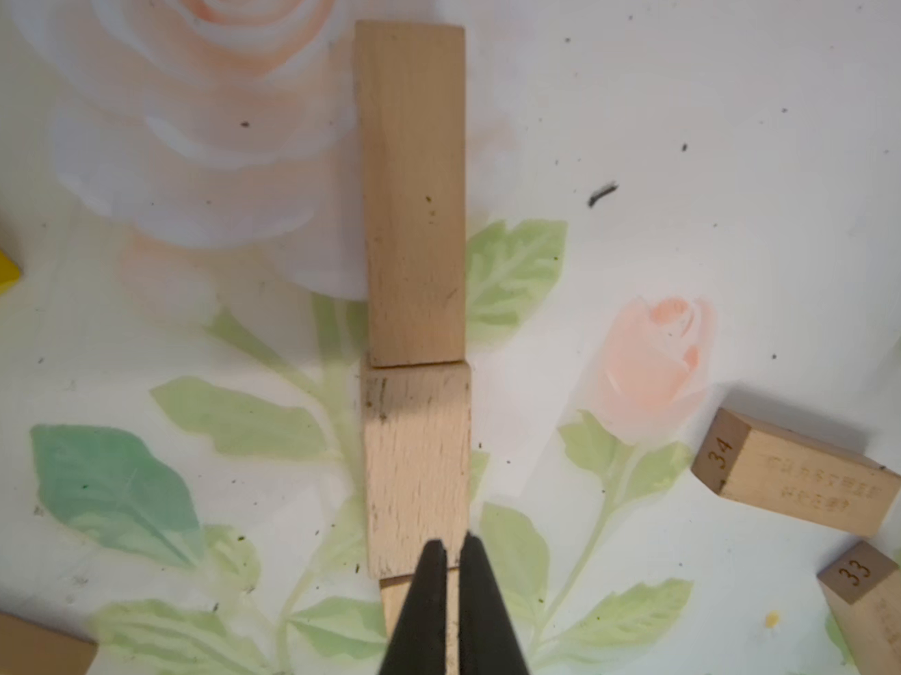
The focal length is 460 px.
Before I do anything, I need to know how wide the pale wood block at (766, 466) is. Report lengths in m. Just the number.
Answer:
0.026
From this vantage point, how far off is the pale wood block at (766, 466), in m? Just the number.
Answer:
0.153
